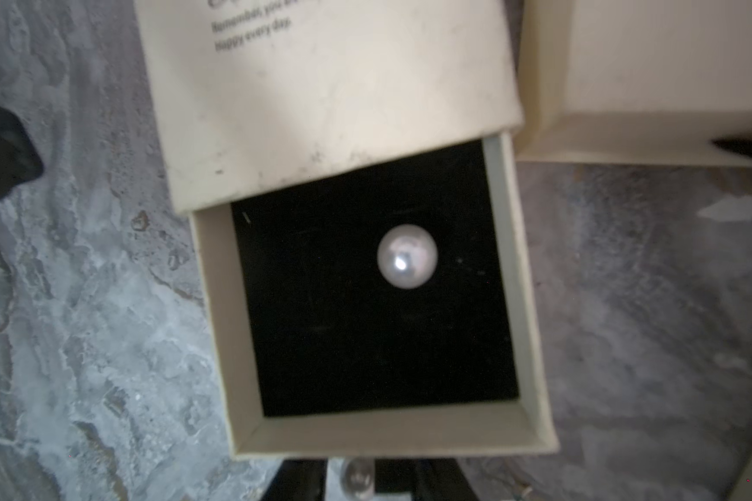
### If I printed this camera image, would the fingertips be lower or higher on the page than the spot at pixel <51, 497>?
In the camera image, the fingertips appear higher than the spot at pixel <51, 497>.

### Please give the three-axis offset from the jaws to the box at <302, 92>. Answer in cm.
It needs 1.5 centimetres to the left, 8.9 centimetres up and 0.8 centimetres forward.

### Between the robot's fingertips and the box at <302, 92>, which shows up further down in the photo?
The robot's fingertips are further down in the photo.

